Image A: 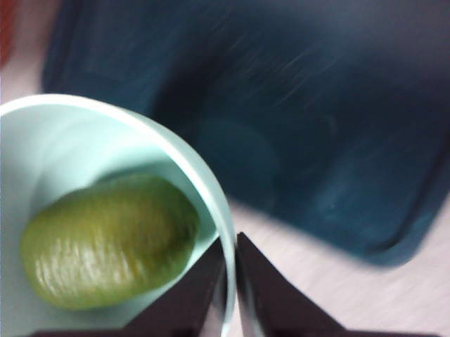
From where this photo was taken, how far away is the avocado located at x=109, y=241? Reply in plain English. Somewhere near 11.0 cm.
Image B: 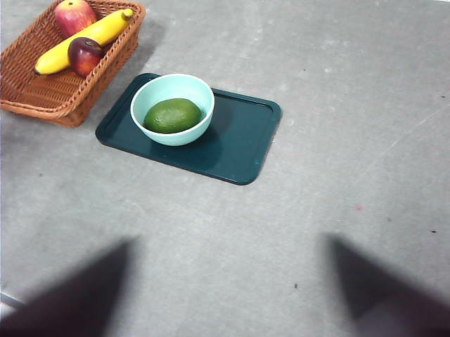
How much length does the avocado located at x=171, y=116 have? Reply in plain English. Looks like 8.3 cm.
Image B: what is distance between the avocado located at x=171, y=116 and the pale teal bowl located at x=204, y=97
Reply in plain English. I get 6.1 cm.
